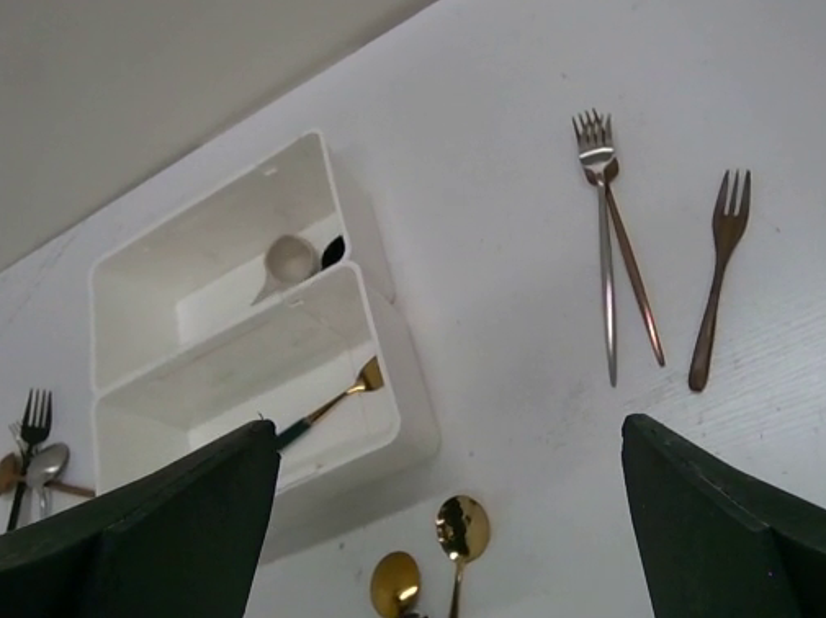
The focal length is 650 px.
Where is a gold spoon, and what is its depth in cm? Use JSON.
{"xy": [396, 573], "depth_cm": 47.8}
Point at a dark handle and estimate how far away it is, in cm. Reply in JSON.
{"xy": [298, 429], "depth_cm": 54.3}
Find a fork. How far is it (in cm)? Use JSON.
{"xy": [731, 216], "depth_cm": 45.8}
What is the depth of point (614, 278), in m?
0.482
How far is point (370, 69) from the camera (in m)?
0.659
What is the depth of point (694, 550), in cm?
10.0
